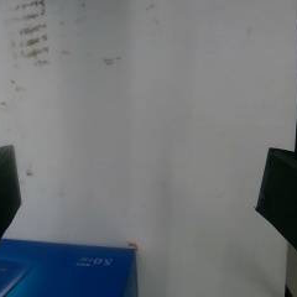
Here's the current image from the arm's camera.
How far is the blue cardboard box located at (66, 272) away from the spot at (198, 176)? Reply in plain English.
Answer: From the blue cardboard box located at (66, 272) to the spot at (198, 176) it is 15.3 cm.
Distance of the blue cardboard box located at (66, 272) from the lens? Reply in plain English.
Answer: Relative to the camera, the blue cardboard box located at (66, 272) sits at a depth of 24.0 cm.
Where along the depth axis is the spot at (19, 234), counting from the camera? Reply in plain English.
Answer: Looking through the camera, the spot at (19, 234) is about 29.0 cm away.
From where this photo was taken, how far away is the spot at (151, 24)? Reply in plain English.
Answer: From the viewpoint of this photo, the spot at (151, 24) is 24.2 cm away.
Say the depth of the spot at (62, 209). Reply in plain English.
Answer: Relative to the camera, the spot at (62, 209) sits at a depth of 28.0 cm.
Please report the distance between the lens and the spot at (161, 177). Reply in plain English.
Answer: The spot at (161, 177) appears at a camera distance of 26.5 cm.
Guess how far the spot at (45, 97) is from the lens. Reply in plain English.
Answer: In camera coordinates, the spot at (45, 97) has a depth of 26.1 cm.
How far from the camera would you say the spot at (198, 36) is? Reply in plain English.
Answer: From the lens, the spot at (198, 36) is about 24.2 cm away.
